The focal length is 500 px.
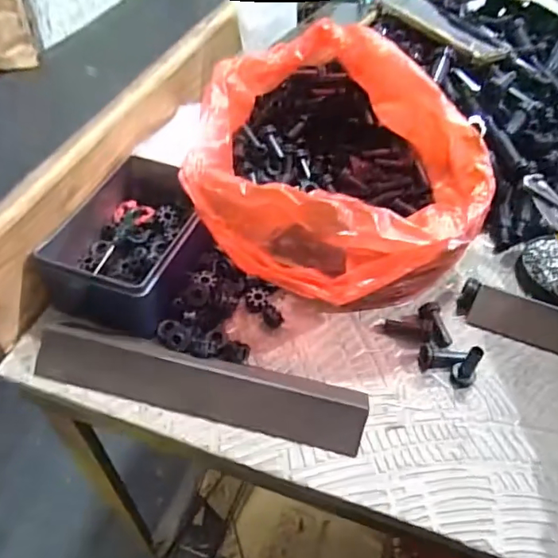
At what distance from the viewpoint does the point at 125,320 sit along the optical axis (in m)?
0.403

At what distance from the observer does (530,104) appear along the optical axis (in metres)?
0.560

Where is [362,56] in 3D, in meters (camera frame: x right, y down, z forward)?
(0.079, -0.211, 0.473)

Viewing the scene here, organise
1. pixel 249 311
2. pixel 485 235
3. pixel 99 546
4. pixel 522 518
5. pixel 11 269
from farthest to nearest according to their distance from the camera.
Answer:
pixel 99 546 > pixel 485 235 > pixel 249 311 > pixel 11 269 > pixel 522 518

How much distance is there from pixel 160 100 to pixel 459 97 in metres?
0.321

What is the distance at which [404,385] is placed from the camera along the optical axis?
386 millimetres

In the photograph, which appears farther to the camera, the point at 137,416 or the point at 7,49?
the point at 7,49

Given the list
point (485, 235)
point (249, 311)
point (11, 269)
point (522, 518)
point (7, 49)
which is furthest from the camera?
point (7, 49)

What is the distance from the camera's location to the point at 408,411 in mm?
372

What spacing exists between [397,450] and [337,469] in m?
0.046

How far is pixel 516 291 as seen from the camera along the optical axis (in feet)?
1.520

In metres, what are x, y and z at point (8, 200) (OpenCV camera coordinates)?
(-0.189, -0.055, 0.349)

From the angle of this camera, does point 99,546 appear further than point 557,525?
Yes

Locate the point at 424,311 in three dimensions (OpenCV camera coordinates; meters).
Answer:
(0.124, 0.028, 0.427)

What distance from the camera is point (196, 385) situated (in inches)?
14.62

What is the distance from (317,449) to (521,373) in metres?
0.182

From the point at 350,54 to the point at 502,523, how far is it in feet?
1.362

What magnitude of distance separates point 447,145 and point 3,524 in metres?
1.168

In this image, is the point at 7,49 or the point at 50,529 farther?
the point at 7,49

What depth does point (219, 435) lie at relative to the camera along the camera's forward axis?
1.143 feet

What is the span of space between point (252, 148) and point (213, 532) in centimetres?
88.5

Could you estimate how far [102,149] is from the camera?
42.5 centimetres

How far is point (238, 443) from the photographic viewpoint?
13.59 inches
